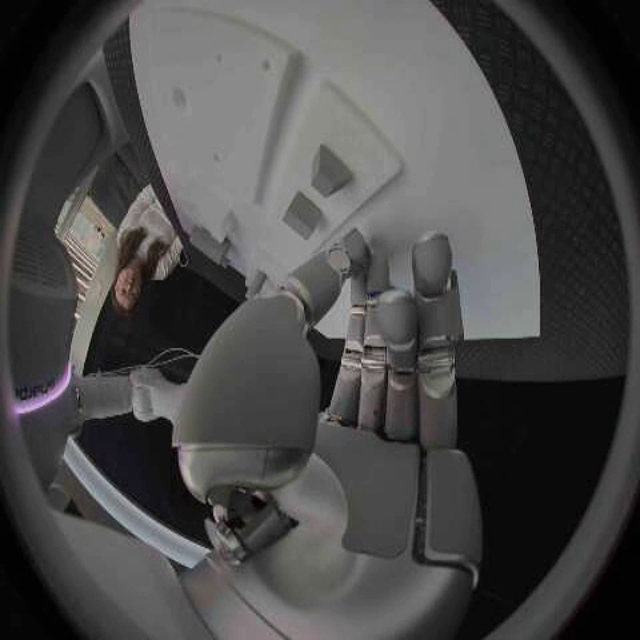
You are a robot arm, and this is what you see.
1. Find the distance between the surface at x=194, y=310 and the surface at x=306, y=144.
My estimate is 150.1 centimetres.
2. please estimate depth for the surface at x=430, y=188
Approximately 7.7 centimetres.
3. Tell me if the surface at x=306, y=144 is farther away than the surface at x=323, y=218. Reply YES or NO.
NO
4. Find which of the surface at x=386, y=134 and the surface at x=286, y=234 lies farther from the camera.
The surface at x=286, y=234 is the farther one.
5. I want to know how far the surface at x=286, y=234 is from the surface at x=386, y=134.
Close to 11.2 centimetres.
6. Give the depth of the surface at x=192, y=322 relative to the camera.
I'd say 120.1 centimetres.
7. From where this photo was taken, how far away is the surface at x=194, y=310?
Depth: 120.8 centimetres.
